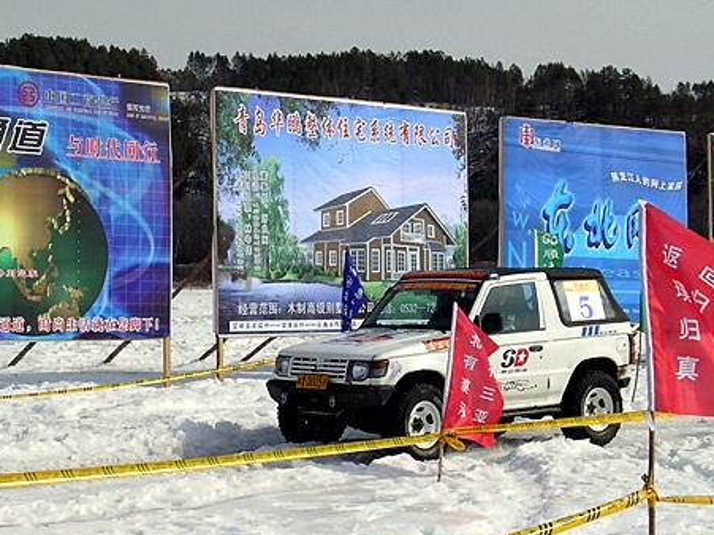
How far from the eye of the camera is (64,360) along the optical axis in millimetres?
23275

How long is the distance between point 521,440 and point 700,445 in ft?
6.56

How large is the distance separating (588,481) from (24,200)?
10.5 metres

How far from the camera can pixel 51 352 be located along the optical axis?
976 inches

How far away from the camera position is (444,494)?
10045 mm

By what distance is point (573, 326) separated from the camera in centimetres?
1343

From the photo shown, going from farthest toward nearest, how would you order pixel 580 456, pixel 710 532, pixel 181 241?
pixel 181 241, pixel 580 456, pixel 710 532

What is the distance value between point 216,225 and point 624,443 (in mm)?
8663

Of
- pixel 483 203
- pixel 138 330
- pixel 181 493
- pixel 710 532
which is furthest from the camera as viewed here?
pixel 483 203

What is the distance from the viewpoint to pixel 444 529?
8565 mm

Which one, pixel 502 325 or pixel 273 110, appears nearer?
pixel 502 325

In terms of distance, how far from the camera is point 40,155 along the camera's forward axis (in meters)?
17.7

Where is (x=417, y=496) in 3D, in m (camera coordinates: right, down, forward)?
(0.52, 1.99, 9.99)

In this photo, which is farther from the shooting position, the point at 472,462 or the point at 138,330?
the point at 138,330

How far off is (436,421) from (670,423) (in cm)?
443

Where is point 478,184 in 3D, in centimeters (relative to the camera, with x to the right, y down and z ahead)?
(472, -322, 4475)

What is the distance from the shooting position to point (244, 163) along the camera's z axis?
65.7ft

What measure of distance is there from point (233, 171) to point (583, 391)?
8.65m

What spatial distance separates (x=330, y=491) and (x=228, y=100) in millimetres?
10856

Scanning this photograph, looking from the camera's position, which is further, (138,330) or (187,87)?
(187,87)

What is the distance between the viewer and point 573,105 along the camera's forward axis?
72599mm

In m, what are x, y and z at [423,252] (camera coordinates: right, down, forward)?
(1.27, -0.29, 22.01)

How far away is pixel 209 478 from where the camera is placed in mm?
10553
